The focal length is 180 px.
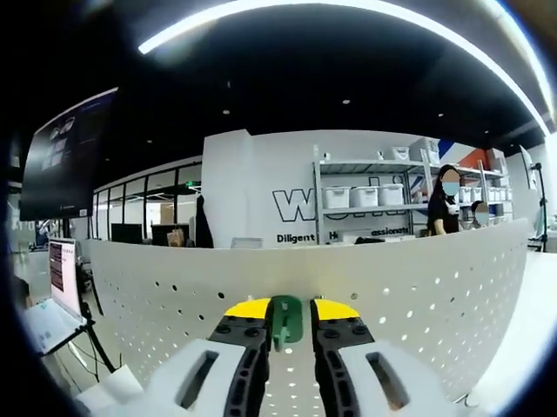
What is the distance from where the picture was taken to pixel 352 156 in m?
2.573

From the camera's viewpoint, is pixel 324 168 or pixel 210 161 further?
pixel 210 161

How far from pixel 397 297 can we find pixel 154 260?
0.217 m

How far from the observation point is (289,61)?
140.2cm

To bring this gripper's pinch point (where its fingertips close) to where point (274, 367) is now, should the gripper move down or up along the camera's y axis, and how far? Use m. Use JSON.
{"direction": "down", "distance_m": 0.083}

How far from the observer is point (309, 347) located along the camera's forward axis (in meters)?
0.120

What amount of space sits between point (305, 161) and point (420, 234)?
2.164 metres

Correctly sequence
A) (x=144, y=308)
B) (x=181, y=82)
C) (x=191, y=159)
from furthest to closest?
(x=191, y=159)
(x=181, y=82)
(x=144, y=308)

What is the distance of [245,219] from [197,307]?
97.08 inches

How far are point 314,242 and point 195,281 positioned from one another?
2.521 meters

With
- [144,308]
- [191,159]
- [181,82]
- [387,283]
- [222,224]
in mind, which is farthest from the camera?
[191,159]

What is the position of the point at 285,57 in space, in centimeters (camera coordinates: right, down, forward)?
(-4.8, -156.4, 134.9)

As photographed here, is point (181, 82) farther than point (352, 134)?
No

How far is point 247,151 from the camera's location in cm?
261.1

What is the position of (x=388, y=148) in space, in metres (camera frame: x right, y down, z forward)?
(1.600, -1.064, 2.542)

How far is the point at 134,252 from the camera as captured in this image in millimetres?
143

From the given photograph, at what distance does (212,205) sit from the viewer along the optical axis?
251.4 cm

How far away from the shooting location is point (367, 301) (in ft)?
0.384

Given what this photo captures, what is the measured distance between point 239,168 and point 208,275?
261.1 centimetres

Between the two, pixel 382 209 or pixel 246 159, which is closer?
pixel 382 209

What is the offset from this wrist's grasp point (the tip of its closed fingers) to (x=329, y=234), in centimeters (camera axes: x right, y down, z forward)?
(54.9, 23.5, 242.9)

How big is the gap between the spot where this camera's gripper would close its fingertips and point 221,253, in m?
0.068

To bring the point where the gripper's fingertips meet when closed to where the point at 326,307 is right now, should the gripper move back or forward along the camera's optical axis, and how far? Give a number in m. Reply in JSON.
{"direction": "back", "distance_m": 0.033}

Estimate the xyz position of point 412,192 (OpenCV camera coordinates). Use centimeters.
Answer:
(192.6, -33.6, 243.1)

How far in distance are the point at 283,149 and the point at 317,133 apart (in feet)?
1.936

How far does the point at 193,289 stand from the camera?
0.133 meters

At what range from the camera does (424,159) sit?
1.901 metres
